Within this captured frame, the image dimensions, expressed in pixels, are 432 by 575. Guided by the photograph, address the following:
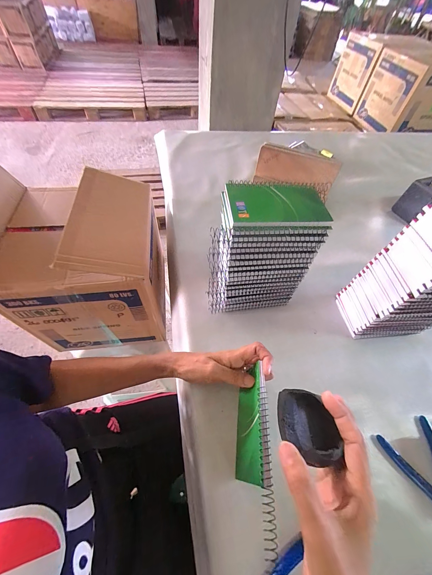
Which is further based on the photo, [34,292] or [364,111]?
[364,111]

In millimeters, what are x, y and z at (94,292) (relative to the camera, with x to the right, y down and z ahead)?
(-215, 10, 413)

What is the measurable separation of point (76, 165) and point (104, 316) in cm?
183.0

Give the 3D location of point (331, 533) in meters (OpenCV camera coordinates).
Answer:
(0.084, 0.180, 0.165)

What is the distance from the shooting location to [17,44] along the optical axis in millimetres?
1784

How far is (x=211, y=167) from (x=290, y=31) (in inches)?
19.74

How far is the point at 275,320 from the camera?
0.429m

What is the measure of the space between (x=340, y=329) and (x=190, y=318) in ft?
0.918

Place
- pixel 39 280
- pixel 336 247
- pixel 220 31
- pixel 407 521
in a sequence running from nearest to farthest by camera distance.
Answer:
pixel 407 521 → pixel 39 280 → pixel 336 247 → pixel 220 31

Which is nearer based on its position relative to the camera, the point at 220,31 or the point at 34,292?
the point at 34,292

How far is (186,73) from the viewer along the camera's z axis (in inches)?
86.92

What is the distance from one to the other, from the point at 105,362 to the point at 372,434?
411 millimetres

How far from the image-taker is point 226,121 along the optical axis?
918 millimetres

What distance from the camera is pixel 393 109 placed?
98.7 centimetres

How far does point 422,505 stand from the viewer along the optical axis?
0.962ft

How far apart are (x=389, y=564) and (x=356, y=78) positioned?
167.8 centimetres

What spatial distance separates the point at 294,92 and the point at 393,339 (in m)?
1.513

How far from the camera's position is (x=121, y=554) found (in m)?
0.330

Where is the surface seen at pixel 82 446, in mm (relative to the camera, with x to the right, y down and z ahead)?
(-190, 229, 328)

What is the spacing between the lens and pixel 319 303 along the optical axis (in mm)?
459

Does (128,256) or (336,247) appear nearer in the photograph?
(128,256)

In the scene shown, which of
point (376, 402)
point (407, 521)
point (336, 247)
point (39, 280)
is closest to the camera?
point (407, 521)

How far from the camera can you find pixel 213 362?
0.310 m
